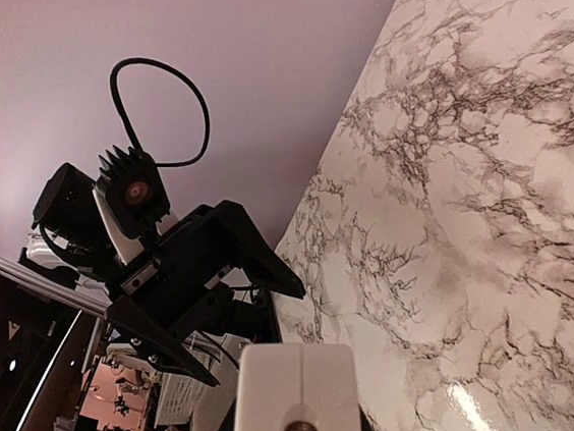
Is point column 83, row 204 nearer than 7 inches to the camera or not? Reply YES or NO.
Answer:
NO.
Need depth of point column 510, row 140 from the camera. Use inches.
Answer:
About 9.2 inches.
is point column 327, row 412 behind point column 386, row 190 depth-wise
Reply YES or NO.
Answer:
NO.
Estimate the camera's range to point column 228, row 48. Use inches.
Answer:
About 25.0 inches.
